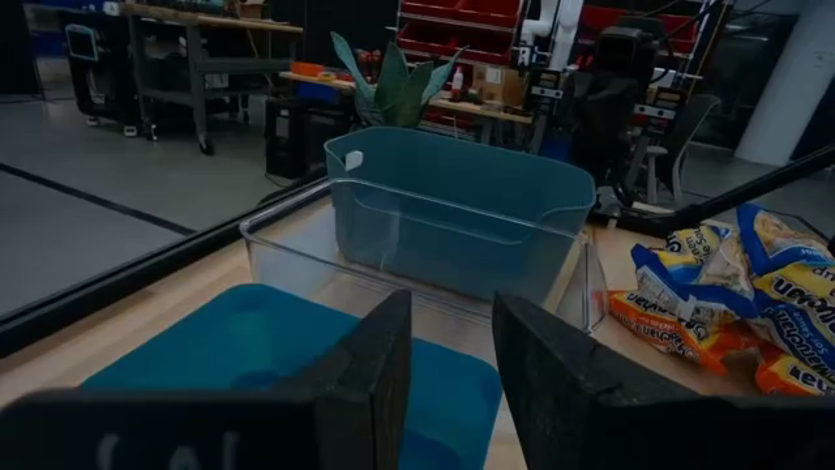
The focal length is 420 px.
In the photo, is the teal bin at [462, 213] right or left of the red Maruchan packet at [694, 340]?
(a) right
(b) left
(b)
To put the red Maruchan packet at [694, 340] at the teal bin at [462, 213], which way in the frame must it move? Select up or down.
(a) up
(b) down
(a)
